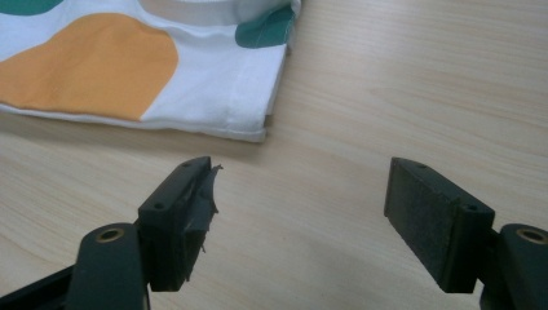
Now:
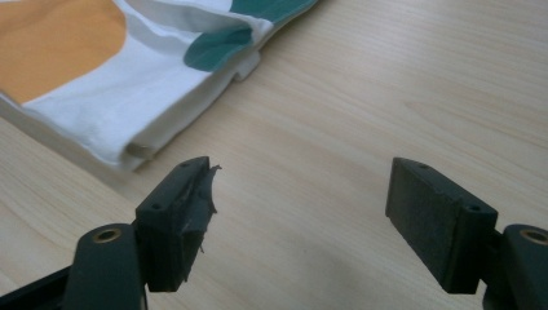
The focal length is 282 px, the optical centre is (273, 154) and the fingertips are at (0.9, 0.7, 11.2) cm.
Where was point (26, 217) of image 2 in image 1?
[13, 240]
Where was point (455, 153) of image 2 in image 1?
[421, 131]
